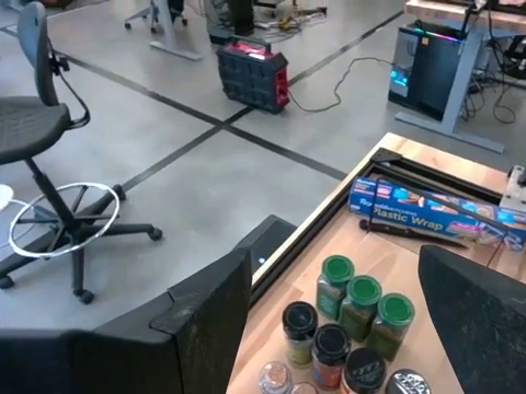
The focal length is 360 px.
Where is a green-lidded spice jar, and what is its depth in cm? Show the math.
Location: (359, 304)
Opposite edges: (342, 302), (375, 312)
Size in pixels = √((375 - 342)² + (312 - 302)²) = 34 px
True size ≈ 4.5 cm
Distance = focal length · true size / size in pixels = 360 · 4.5 / 34 = 47.6 cm
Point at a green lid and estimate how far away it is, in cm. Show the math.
Location: (397, 310)
Opposite edges: (378, 309), (413, 309)
Size in pixels = 413 - 378 = 35 px
True size ≈ 4.2 cm
Distance = focal length · true size / size in pixels = 360 · 4.2 / 35 = 43.2 cm
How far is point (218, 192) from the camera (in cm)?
200.1
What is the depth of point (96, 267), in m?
1.620
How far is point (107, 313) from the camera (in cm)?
145.1
